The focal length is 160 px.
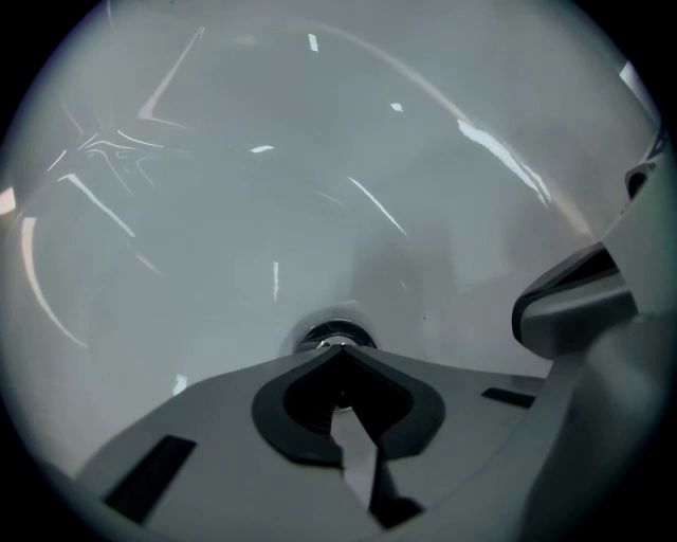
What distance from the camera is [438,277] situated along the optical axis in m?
0.141

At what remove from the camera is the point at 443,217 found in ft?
0.459

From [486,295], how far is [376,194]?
15.8 centimetres

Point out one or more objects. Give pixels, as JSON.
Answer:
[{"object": "stopper", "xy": [333, 337]}]

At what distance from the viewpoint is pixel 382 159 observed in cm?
13.3

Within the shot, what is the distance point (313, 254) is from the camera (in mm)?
131

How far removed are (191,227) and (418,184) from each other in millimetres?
220

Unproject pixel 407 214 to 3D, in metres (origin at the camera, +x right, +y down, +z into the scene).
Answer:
(0.064, -0.051, 0.137)

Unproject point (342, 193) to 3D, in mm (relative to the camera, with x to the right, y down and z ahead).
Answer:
(3, -68, 135)

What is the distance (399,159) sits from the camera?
0.133 meters

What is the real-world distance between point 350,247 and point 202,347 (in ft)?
0.551

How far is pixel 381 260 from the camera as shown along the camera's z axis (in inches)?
5.24

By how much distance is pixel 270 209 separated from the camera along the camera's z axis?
130 mm

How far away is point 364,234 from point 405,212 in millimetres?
47

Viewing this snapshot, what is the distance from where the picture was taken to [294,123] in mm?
123
